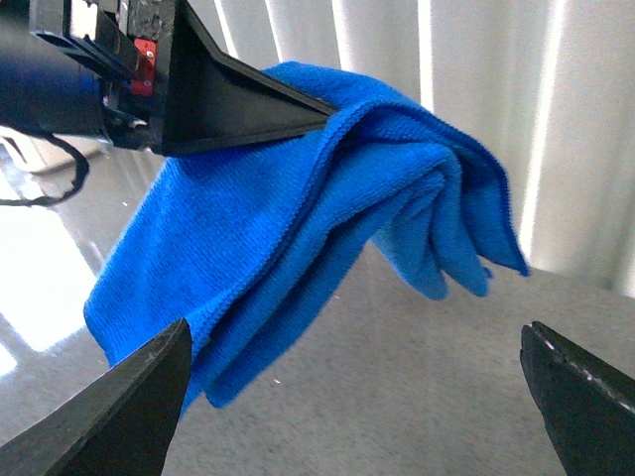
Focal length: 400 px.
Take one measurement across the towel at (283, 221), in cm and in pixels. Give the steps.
Actual span ≈ 19.6 cm
Opposite edges: (85, 306), (474, 140)
Span in the image = √((474 - 85)² + (306 - 140)²) = 423 px
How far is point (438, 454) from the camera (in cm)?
37.0
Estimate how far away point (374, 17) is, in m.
0.574
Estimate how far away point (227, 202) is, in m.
0.175
